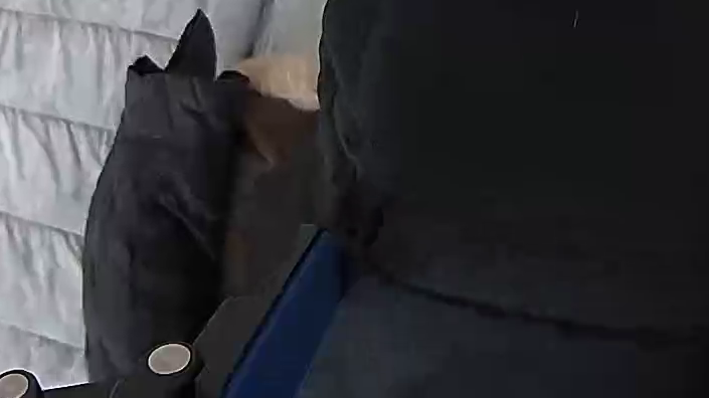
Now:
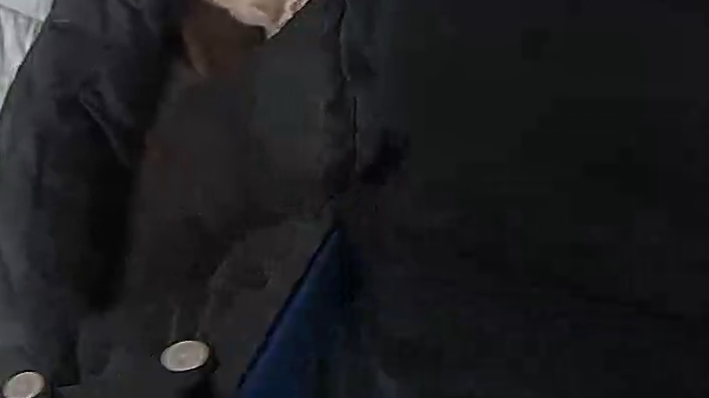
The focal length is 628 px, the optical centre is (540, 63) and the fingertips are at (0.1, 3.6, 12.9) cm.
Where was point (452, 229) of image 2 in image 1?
[437, 261]
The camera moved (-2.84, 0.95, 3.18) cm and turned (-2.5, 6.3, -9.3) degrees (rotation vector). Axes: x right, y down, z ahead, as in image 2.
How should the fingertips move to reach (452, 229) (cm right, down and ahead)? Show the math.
Match in image 1: (437, 261)
Lens distortion: small
Without the rotation = (437, 261) rotated by (2.5, -6.3, 9.3) degrees = (337, 211)
Parallax in x = 337 − 452 = -115 px
Pixels from centre = 337 − 540 = -203 px
Depth = (focal length × move right − pixels from centre × move ahead) / parallax = (628 × (-2.84) − (-203) × 3.18) / (-115) = (-1783.52 − (-645.54)) / (-115) = -1137.98 / (-115) = 9.9 cm
Right of the camera = (x − centre x) × depth / focal length = (452 − 540) × 9.9 / 628 = -1.4 cm
Down from the camera = (y − centre y) × depth / focal length = (229 − 63) × 9.9 / 628 = 2.6 cm
Offset = (right, down, depth) − fingertips = (-1.4, 2.6, 9.9) − (0.1, 3.6, 12.9) = (-1.5, -1.0, -3.0) cm
Between the fingers? maybe
